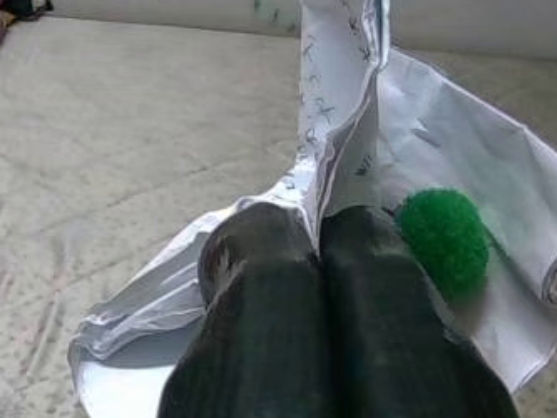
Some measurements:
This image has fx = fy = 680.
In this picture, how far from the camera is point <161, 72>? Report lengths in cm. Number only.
114.5
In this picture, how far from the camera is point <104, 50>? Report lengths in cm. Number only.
119.7
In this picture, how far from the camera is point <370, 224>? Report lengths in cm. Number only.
9.4
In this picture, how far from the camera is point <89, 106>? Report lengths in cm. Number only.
101.1
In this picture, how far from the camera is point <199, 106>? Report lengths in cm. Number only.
104.9
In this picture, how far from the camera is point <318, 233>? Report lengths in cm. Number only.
9.6
